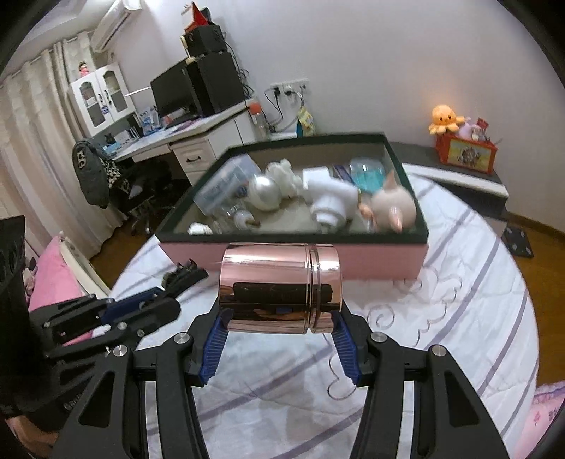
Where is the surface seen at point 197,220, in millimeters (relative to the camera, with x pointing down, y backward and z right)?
(-32, -299, -116)

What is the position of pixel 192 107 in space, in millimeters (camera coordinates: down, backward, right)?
(-999, -1298, -632)

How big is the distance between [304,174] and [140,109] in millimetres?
2378

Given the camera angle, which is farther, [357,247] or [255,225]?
[255,225]

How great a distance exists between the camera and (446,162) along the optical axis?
79.5 centimetres

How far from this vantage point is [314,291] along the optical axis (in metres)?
0.092

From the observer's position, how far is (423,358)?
0.063 metres

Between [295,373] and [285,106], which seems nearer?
[295,373]

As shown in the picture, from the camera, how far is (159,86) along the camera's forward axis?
3.818ft

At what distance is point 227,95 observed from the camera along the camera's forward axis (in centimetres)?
103.7

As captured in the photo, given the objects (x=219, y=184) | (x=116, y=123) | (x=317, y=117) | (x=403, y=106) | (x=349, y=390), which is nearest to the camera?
(x=349, y=390)

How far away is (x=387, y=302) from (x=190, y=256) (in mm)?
208

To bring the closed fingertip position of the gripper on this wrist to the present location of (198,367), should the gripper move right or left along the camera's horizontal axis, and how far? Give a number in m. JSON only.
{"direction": "left", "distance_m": 0.029}

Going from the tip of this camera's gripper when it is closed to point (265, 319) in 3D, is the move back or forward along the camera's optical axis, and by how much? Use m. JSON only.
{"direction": "back", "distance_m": 0.031}

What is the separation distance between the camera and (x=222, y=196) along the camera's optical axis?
278mm

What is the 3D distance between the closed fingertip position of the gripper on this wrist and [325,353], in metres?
0.069

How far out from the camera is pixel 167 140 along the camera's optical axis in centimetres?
104.1

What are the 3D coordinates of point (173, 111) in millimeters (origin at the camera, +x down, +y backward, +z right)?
(-1000, -1310, -807)

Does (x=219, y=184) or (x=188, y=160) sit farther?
(x=188, y=160)

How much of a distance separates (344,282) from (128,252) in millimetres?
2019

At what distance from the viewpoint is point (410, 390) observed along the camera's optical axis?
113 millimetres

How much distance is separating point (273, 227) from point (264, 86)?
1.288m

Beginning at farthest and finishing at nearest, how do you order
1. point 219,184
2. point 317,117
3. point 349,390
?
point 317,117 > point 219,184 > point 349,390

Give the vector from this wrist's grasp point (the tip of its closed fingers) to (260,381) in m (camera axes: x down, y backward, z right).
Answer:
(0.076, -0.020, -0.016)

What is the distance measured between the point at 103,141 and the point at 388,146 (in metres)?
2.497

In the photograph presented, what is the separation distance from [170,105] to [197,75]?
0.581 m

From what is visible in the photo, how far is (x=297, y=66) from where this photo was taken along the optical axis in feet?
3.101
